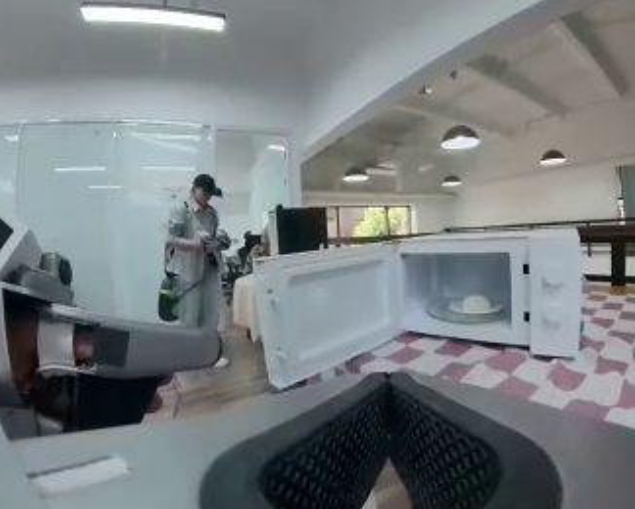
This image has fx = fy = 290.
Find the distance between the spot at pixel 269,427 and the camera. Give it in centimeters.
8.0cm
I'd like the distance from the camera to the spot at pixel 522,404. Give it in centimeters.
7.2cm
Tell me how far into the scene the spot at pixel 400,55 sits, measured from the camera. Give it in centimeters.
197.0cm
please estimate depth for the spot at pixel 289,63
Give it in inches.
138.8in
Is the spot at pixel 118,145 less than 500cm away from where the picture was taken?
yes
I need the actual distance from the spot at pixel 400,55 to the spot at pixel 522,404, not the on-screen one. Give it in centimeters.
255.5cm
